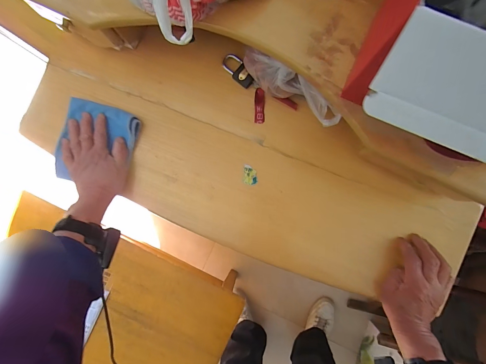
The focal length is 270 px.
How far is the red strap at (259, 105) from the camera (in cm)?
50.8
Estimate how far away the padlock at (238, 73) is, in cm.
50.3
